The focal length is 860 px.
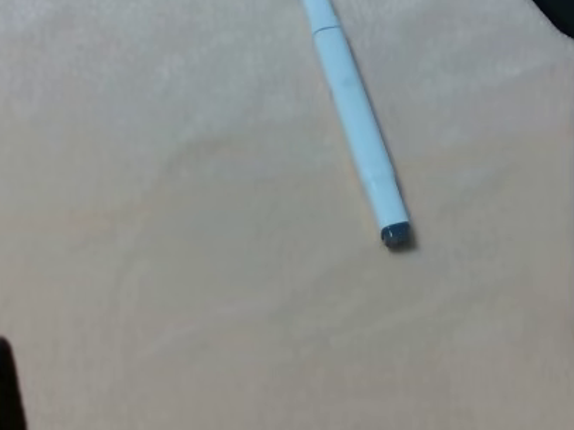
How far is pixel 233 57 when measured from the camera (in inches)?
16.90

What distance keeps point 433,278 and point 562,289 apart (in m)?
0.055

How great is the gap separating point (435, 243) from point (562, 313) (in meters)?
0.061

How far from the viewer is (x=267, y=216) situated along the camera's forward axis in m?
0.388

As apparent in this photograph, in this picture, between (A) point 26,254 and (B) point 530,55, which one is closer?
(A) point 26,254

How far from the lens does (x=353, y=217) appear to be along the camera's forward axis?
386 mm

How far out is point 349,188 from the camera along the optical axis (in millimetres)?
394

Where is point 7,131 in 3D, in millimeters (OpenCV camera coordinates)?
(-131, -39, 411)

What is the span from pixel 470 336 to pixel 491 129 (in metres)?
0.106

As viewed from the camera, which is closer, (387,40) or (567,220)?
(567,220)

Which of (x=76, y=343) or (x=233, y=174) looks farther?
(x=233, y=174)

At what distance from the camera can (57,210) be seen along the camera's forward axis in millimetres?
391

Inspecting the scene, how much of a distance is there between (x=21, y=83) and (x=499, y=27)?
0.792 ft

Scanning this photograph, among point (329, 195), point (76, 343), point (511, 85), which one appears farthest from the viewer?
point (511, 85)

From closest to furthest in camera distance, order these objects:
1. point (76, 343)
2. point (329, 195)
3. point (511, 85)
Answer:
point (76, 343)
point (329, 195)
point (511, 85)

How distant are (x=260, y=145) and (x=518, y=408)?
0.536ft

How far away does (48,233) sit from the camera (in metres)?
0.386

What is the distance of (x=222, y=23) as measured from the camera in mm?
440

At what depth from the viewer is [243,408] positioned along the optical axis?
0.349 m

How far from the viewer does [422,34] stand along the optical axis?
43.5 centimetres

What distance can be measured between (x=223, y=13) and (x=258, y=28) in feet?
0.069

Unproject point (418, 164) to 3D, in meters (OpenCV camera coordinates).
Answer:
(0.062, -0.024, 0.399)

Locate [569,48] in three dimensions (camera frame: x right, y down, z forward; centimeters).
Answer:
(14.4, -8.5, 43.0)
